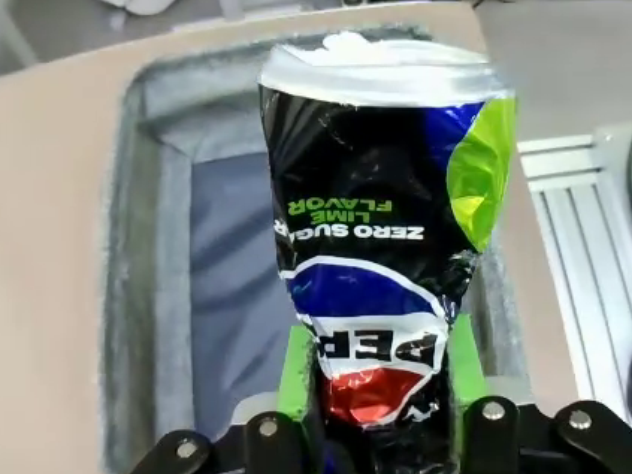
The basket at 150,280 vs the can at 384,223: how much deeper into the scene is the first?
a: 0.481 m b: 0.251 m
b

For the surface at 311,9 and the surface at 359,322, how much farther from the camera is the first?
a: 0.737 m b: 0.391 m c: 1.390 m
c

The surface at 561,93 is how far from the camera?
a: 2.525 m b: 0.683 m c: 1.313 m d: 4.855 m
c

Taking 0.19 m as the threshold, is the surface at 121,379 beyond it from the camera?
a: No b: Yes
b

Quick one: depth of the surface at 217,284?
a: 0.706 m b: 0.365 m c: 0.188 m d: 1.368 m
b

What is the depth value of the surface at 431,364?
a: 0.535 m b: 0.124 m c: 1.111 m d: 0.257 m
b

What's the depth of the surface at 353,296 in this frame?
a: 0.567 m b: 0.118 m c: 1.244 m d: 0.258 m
b

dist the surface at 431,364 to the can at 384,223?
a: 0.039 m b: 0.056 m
a

